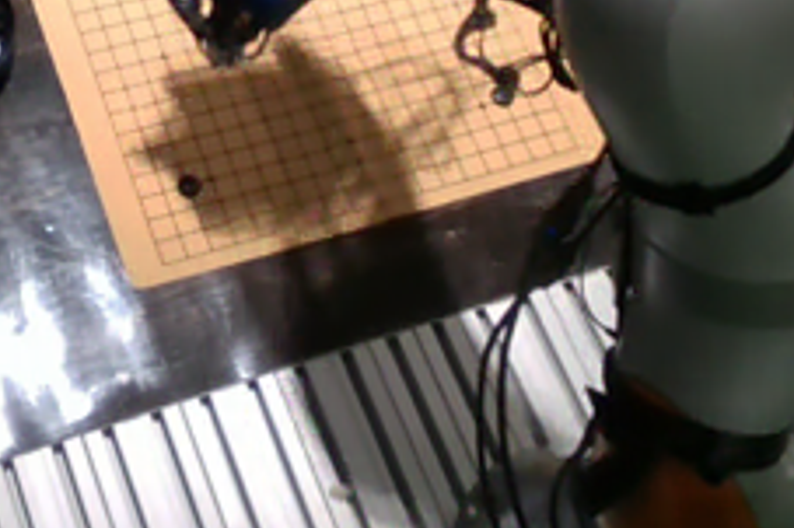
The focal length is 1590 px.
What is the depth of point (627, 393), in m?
0.956
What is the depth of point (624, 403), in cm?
95.9
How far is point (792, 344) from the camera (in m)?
0.889
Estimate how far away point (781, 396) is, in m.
0.903
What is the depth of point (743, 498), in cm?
92.8
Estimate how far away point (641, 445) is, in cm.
94.8
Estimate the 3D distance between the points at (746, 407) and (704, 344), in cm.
4.4
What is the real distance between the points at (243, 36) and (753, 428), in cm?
58.8
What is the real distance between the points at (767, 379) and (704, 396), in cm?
3.7
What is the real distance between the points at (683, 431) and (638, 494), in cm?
5.4
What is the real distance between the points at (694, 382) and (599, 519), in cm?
12.1
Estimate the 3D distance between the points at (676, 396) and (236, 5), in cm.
52.8
